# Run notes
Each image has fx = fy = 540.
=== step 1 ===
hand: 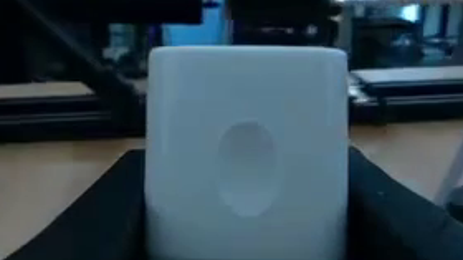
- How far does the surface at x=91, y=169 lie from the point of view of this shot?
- Close to 16.9 inches.
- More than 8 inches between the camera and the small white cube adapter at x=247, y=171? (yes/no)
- No.
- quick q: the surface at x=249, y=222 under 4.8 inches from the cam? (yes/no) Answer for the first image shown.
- Yes.
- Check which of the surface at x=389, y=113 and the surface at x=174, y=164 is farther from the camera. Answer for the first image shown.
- It's the surface at x=389, y=113.
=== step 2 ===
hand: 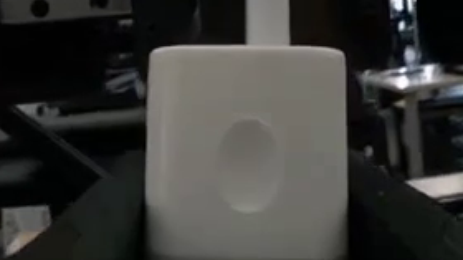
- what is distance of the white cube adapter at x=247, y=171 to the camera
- Maybe 3.4 inches.
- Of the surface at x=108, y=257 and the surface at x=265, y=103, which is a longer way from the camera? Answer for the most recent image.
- The surface at x=265, y=103 is the more distant one.
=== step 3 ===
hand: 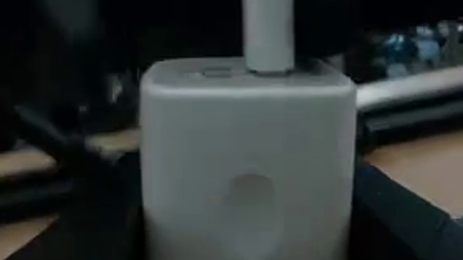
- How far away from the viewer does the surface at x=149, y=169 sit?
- Depth: 3.2 inches.
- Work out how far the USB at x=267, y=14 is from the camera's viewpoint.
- Its depth is about 3.3 inches.
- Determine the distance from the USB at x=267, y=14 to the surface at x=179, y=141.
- Roughly 0.9 inches.
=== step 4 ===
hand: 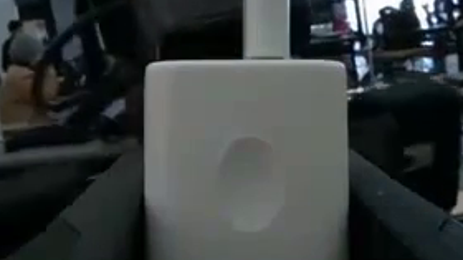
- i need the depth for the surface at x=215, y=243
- Approximately 3.3 inches.
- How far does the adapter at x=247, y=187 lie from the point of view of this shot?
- 3.3 inches.
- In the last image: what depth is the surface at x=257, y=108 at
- Approximately 3.3 inches.
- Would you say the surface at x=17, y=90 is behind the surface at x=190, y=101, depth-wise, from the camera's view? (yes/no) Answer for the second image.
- Yes.
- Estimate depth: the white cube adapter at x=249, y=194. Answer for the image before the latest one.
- Roughly 3.3 inches.
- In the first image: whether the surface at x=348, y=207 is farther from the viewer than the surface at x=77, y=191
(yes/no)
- No.
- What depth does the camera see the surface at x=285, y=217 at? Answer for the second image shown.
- 3.4 inches from the camera.
